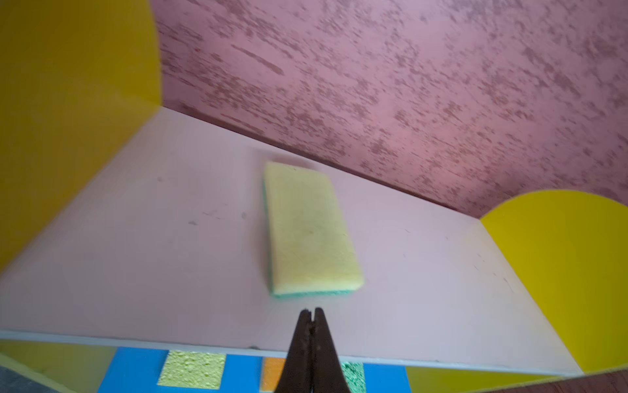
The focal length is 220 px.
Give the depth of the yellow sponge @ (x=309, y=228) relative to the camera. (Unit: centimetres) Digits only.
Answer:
18.2
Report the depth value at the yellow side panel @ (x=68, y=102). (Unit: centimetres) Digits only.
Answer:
12.0
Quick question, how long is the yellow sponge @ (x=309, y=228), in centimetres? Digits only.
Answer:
11.3
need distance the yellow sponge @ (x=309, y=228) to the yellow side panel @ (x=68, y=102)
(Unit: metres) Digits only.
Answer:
0.162
